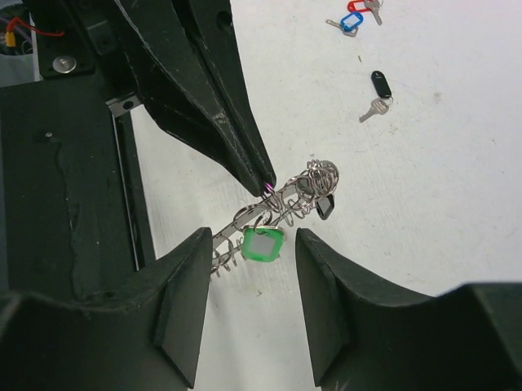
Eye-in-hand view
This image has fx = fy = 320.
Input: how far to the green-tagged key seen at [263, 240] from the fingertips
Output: 3.3cm.
